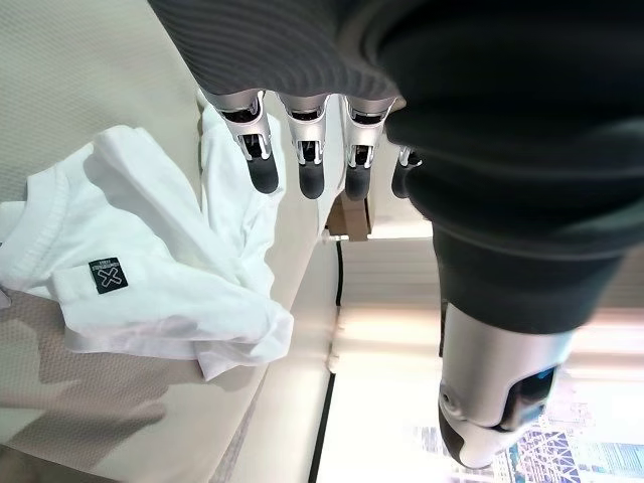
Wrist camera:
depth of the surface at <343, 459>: 175.9 cm
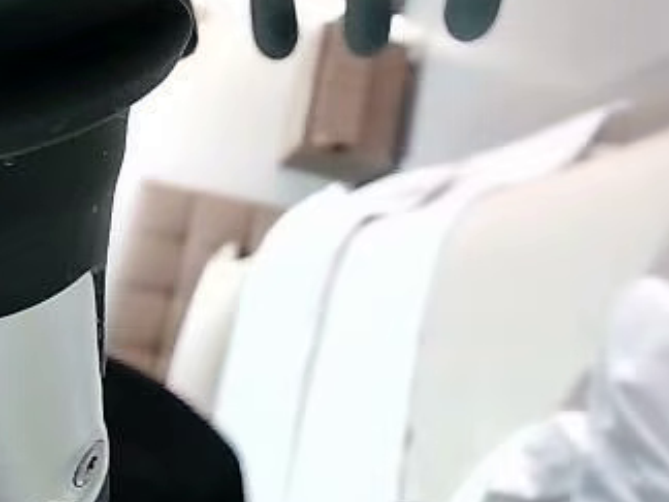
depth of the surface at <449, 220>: 75.0 cm
